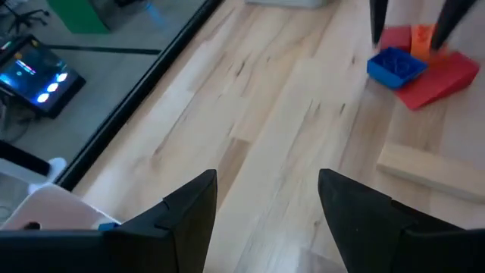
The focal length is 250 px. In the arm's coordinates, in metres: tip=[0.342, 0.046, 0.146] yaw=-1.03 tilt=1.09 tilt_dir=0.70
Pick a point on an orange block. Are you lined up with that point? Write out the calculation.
Orange block: pixel (421, 30)
Spot straight below the gripper: (303, 261)
Offset right in the picture ≈ 0.169 m
Offset up in the picture ≈ 0.209 m
Picture right, in the arm's axes = (cos(yaw), sin(yaw)) = (cos(-1.03), sin(-1.03)) = (0.515, -0.857)
Picture up, in the arm's axes = (-sin(yaw), cos(yaw)) = (0.857, 0.515)
Move = offset right × picture right + offset up × picture up = 0.169 × (0.515, -0.857) + 0.209 × (0.857, 0.515) = (0.266, -0.037) m
Goal = tip + move = (0.342, 0.046) + (0.266, -0.037) = (0.608, 0.009) m
Distance to move = √(0.266² + (-0.037)²) = 0.269 m
Lined up (within 0.02 m)? 0.269 ≥ 0.02, so no
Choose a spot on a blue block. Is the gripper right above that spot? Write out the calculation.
Blue block: pixel (395, 67)
Spot straight below the gripper: (303, 261)
Offset right in the picture ≈ 0.127 m
Offset up in the picture ≈ 0.167 m
Picture right, in the arm's axes = (cos(yaw), sin(yaw)) = (cos(-1.03), sin(-1.03)) = (0.515, -0.857)
Picture up, in the arm's axes = (-sin(yaw), cos(yaw)) = (0.857, 0.515)
Move = offset right × picture right + offset up × picture up = 0.127 × (0.515, -0.857) + 0.167 × (0.857, 0.515) = (0.209, -0.023) m
Goal = tip + move = (0.342, 0.046) + (0.209, -0.023) = (0.551, 0.023) m
Distance to move = √(0.209² + (-0.023)²) = 0.210 m
Lined up (within 0.02 m)? 0.210 ≥ 0.02, so no
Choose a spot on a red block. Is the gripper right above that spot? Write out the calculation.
Red block: pixel (450, 75)
Spot straight below the gripper: (303, 261)
Offset right in the picture ≈ 0.168 m
Offset up in the picture ≈ 0.143 m
Picture right, in the arm's axes = (cos(yaw), sin(yaw)) = (cos(-1.03), sin(-1.03)) = (0.515, -0.857)
Picture up, in the arm's axes = (-sin(yaw), cos(yaw)) = (0.857, 0.515)
Move = offset right × picture right + offset up × picture up = 0.168 × (0.515, -0.857) + 0.143 × (0.857, 0.515) = (0.209, -0.070) m
Goal = tip + move = (0.342, 0.046) + (0.209, -0.070) = (0.551, -0.024) m
Distance to move = √(0.209² + (-0.070)²) = 0.220 m
Lined up (within 0.02 m)? 0.220 ≥ 0.02, so no
